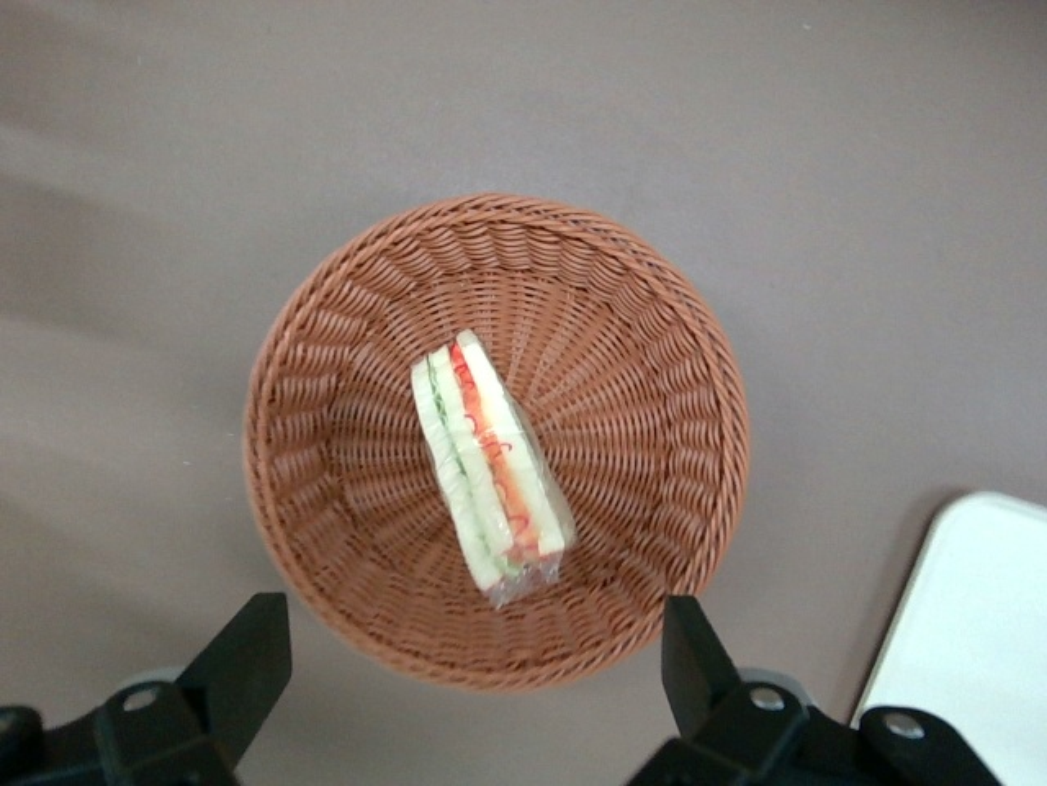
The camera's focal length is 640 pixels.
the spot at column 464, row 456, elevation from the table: 90 mm
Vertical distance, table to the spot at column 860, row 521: 0 mm
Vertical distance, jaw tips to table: 258 mm
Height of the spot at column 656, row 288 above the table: 59 mm
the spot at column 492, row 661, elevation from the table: 45 mm
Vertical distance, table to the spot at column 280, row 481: 44 mm
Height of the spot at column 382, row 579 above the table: 21 mm
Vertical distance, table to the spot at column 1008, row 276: 0 mm
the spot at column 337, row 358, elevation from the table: 17 mm
